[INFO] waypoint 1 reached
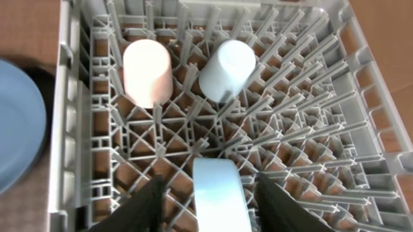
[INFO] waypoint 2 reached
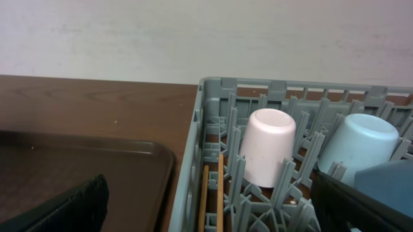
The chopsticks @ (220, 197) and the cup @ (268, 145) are 9.0 cm apart.
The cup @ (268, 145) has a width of 6.2 cm.
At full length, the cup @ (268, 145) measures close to 9.9 cm.
